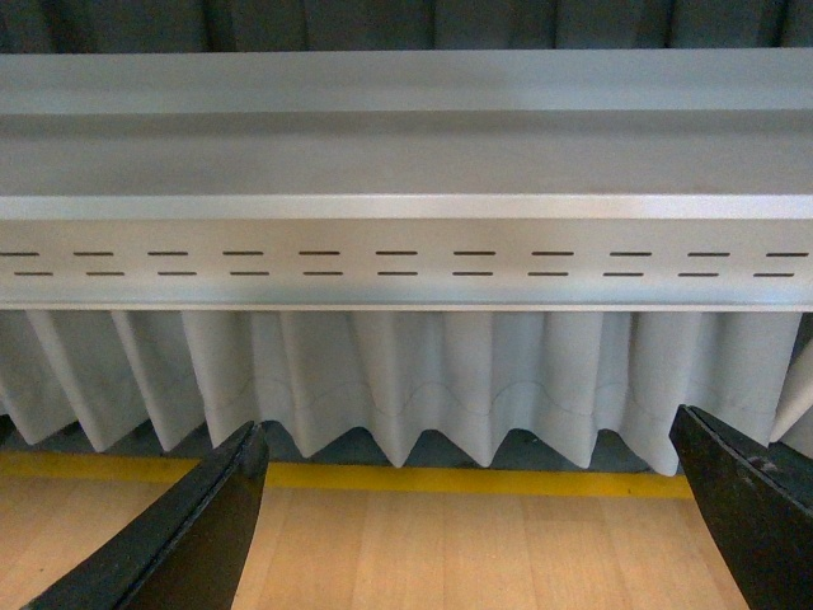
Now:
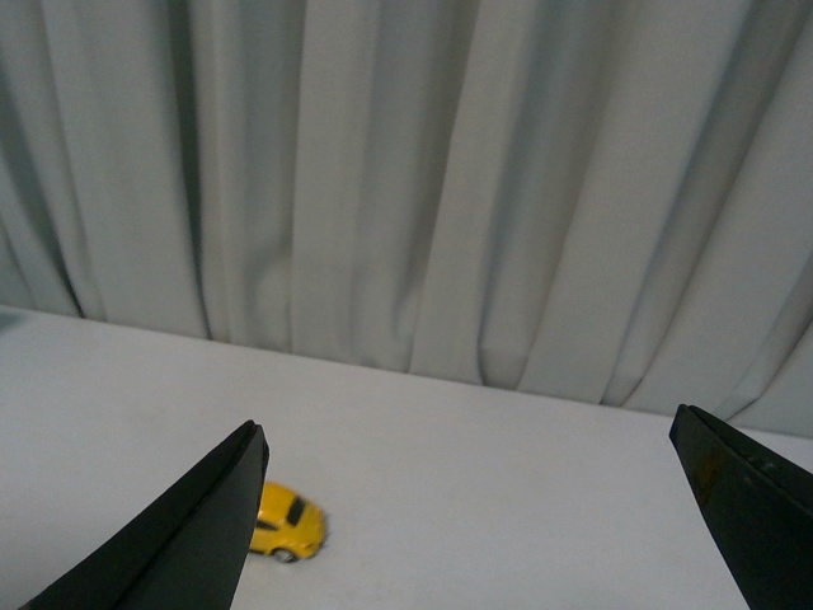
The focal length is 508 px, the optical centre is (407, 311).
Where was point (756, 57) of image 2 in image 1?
out of view
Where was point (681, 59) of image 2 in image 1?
out of view
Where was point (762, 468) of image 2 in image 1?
on the gripper
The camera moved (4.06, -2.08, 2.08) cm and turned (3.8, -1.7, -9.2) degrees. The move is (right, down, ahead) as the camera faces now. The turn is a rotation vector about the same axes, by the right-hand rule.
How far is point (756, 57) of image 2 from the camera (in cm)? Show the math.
Same point in image 1: out of view, so can't triangulate
Depth by eye ≈ 39.8 cm
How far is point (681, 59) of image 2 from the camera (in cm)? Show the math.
Same point in image 1: out of view, so can't triangulate
Depth by eye ≈ 38.1 cm
